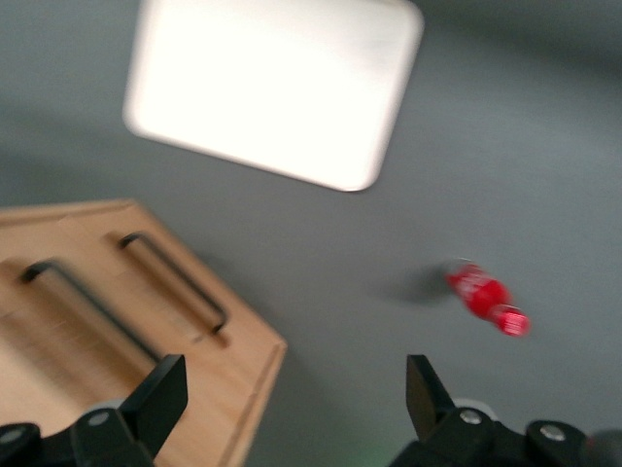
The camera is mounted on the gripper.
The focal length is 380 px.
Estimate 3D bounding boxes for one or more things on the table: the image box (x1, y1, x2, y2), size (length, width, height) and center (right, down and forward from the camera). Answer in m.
red bottle: [445, 260, 530, 337], [0.046, 0.038, 0.176], [0.219, 0.076, 0.483] m

